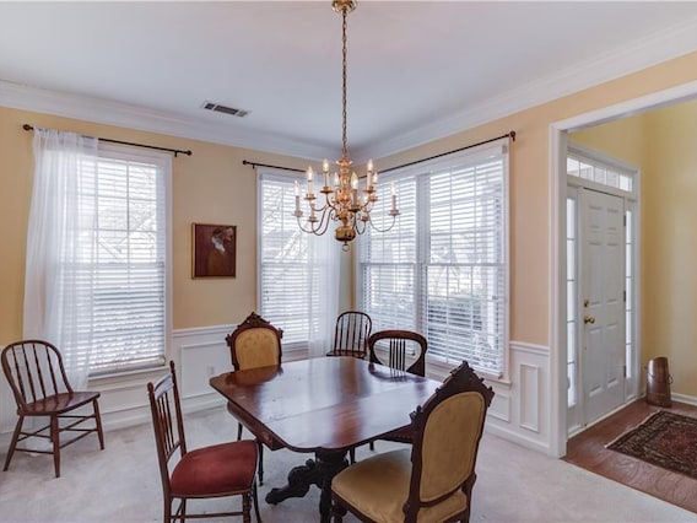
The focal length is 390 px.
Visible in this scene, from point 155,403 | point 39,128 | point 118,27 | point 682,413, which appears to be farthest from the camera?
point 682,413

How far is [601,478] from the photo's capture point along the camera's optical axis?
8.82ft

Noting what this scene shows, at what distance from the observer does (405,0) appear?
6.83 feet

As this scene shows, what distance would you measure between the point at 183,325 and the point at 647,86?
4.27 m

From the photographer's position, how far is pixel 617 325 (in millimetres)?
3981

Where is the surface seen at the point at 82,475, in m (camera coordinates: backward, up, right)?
(-2.73, -1.50, -1.86)

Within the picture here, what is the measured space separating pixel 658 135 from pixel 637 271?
5.15ft

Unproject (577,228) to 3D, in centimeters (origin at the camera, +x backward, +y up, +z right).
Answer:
(-349, 29, 206)

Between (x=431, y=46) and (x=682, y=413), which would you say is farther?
(x=682, y=413)

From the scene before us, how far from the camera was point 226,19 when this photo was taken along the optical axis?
227 centimetres

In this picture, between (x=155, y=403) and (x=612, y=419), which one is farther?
(x=612, y=419)

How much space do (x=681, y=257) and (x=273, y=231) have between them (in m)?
4.51

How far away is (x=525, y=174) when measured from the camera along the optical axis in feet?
10.5

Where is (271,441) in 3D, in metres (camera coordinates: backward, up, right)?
(-1.85, -0.85, -0.36)

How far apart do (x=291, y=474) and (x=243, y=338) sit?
3.58 feet

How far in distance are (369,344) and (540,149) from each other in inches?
83.0

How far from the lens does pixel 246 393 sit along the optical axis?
2322mm

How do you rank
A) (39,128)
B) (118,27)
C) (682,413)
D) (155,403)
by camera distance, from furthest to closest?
(682,413) > (39,128) > (118,27) > (155,403)

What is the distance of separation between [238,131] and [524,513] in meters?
4.09

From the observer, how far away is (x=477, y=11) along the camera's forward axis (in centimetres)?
218

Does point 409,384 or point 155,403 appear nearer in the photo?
point 155,403

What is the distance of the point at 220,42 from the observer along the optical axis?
2.52m

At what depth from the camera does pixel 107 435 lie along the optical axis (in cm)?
341
